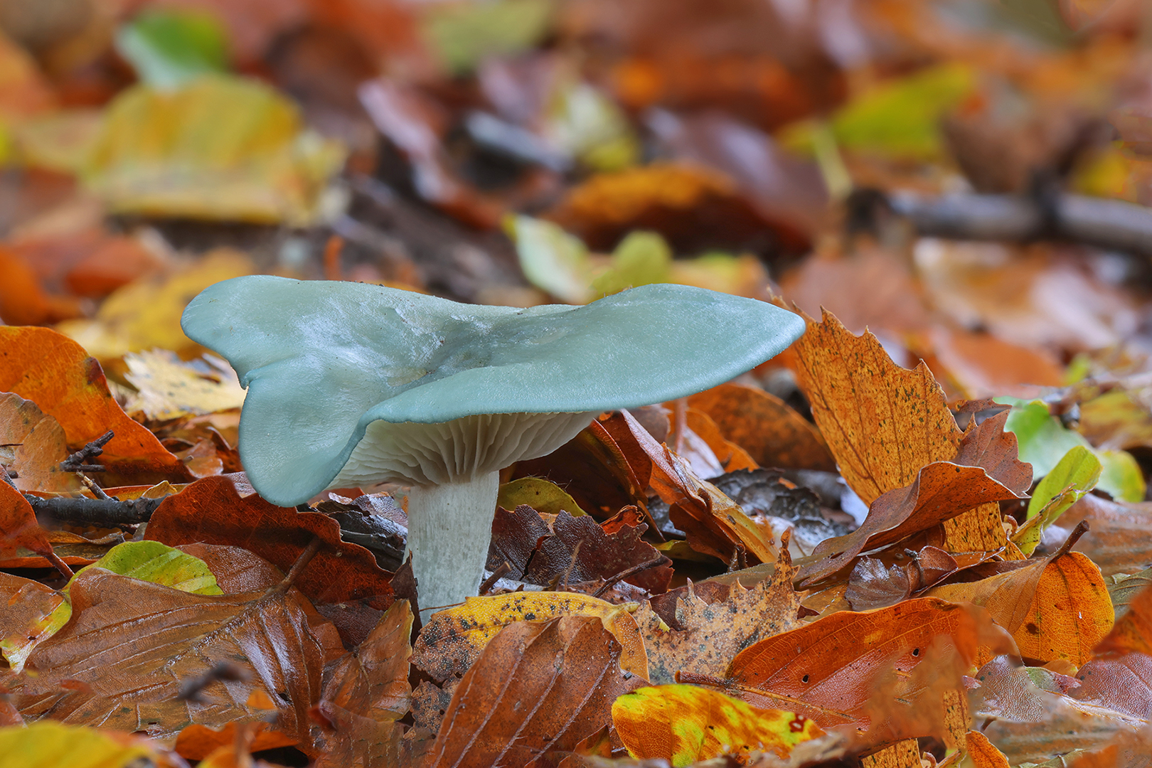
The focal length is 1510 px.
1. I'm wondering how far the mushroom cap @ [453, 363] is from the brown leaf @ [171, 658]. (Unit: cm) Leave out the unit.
4.8
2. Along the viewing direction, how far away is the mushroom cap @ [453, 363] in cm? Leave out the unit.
18.0
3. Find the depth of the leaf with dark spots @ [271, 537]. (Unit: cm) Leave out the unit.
19.4
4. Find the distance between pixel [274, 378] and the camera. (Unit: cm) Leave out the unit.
17.1
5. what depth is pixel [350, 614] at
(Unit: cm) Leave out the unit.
19.1
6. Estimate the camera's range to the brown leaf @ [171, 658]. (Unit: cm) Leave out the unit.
17.8
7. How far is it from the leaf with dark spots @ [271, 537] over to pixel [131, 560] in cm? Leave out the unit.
1.8
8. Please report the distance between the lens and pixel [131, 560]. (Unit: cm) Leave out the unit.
18.7
